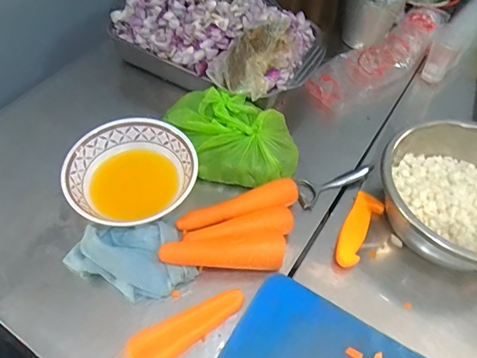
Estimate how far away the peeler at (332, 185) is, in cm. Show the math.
Edges: (295, 182), (373, 165)
Physical span ≈ 13.6 cm
Span in pixels = √((373 - 295)² + (182 - 165)²) = 80 px
Focal length ≈ 410 px
Depth = focal length · physical span / span in pixels = 410 · 13.6 / 80 = 69.7 cm
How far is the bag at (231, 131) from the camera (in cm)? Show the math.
Edges: (164, 119), (298, 160)
Physical span ≈ 23.4 cm
Span in pixels = √((298 - 164)² + (160 - 119)²) = 140 px
Depth = focal length · physical span / span in pixels = 410 · 23.4 / 140 = 68.5 cm
